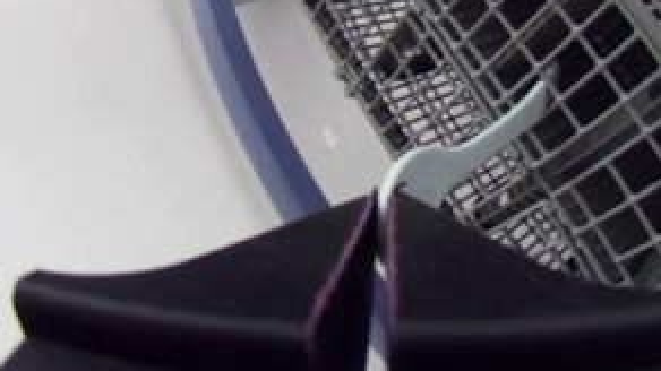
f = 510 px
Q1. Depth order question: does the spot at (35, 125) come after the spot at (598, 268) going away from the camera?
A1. yes

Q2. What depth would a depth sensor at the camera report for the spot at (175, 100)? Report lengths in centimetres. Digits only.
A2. 79.3

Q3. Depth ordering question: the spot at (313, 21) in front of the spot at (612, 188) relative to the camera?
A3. no

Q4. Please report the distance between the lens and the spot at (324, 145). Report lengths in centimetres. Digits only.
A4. 54.5

